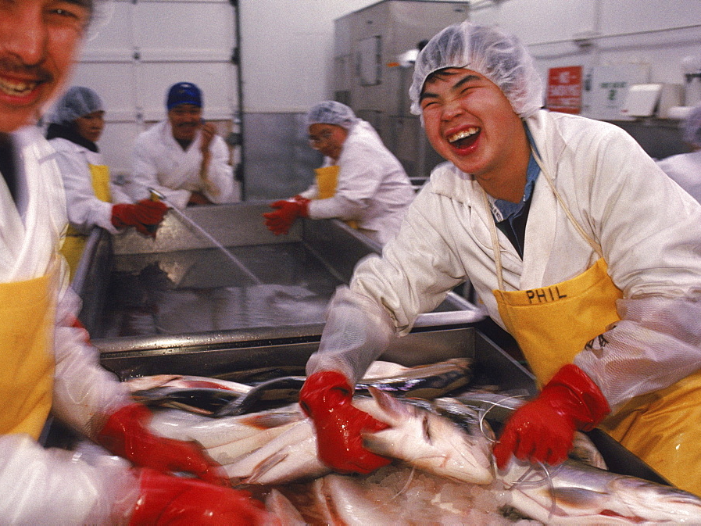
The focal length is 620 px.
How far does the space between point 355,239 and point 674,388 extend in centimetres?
222

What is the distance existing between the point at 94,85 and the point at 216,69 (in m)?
1.36

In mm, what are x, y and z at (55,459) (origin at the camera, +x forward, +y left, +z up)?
(1067, 500, -333)

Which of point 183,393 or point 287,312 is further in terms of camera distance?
point 287,312

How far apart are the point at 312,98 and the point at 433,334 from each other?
266 inches

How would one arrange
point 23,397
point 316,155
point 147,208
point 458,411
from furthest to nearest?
point 316,155
point 147,208
point 458,411
point 23,397

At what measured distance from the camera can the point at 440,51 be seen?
5.71 ft

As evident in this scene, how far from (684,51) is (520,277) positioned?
151 inches

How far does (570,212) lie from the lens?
5.47 ft

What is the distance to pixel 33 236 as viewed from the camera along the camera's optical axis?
1252 millimetres

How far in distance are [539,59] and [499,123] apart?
5397 mm

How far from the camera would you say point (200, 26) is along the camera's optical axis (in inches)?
285

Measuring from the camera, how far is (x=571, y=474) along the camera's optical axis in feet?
4.48

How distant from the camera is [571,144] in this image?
1.67 m

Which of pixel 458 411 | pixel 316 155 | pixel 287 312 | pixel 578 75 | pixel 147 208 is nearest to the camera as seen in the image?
pixel 458 411

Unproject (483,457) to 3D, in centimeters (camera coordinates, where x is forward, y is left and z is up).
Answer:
(144, -31, -45)

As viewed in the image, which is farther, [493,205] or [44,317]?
[493,205]

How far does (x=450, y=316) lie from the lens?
227cm

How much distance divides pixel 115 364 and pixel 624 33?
4921mm

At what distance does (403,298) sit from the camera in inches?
75.6

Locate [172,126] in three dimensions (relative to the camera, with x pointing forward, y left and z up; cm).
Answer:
(494, 140, 108)

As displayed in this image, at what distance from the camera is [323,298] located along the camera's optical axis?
3261 mm

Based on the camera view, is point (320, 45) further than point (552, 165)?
Yes
